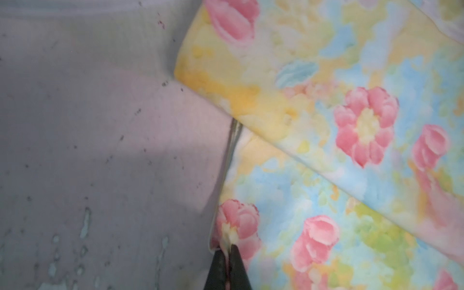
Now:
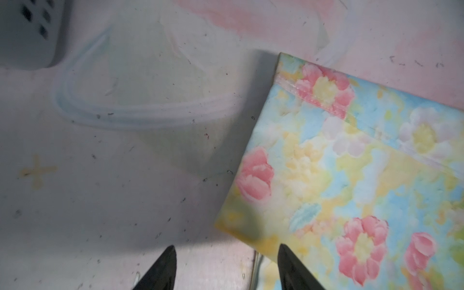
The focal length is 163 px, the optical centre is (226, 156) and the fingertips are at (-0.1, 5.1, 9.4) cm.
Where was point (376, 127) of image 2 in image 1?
out of view
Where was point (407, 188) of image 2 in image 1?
[424, 62]
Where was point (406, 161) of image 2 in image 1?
[427, 25]
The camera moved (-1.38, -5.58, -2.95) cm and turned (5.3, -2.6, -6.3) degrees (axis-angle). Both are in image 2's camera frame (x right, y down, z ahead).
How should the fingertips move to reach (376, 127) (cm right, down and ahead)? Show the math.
Match in image 1: out of view, so can't triangulate
Depth by eye ≈ 12.9 cm
Right of the camera = (x - centre x) · depth / focal length = (376 - 226) · 12.9 / 163 = 11.9 cm
Down from the camera = (y - centre y) · depth / focal length = (127 - 156) · 12.9 / 163 = -2.3 cm
Offset = (right, down, depth) - fingertips = (11.9, -2.3, 12.9) - (-0.1, 5.1, 9.4) = (12.0, -7.4, 3.5) cm
Between the fingers? no
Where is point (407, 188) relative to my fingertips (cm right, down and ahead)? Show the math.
Match in image 1: (424, 62)
Lens distortion: small, but non-square pixels can throw off triangulation
Depth by eye ≈ 13.1 cm
Right of the camera ≈ 14.6 cm
Down from the camera ≈ 2.3 cm
Offset = (right, down, depth) - fingertips = (14.6, 2.3, 13.1) - (-0.1, 5.1, 9.4) = (14.7, -2.8, 3.7) cm
Between the fingers? no
